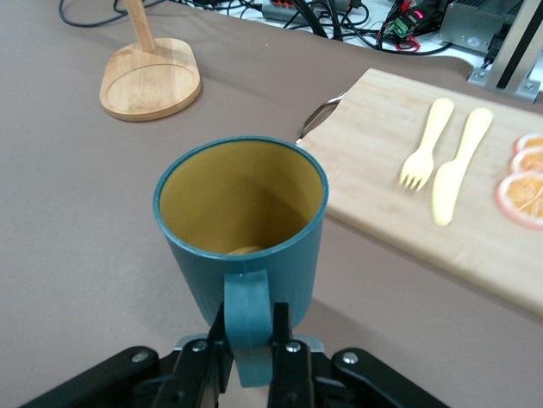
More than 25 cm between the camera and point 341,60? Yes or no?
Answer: Yes
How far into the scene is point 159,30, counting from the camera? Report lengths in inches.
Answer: 24 in
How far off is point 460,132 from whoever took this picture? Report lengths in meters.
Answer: 0.36 m
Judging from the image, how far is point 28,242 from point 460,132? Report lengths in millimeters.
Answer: 451 mm
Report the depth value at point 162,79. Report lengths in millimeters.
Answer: 473 mm
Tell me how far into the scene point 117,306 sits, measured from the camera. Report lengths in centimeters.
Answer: 27 cm
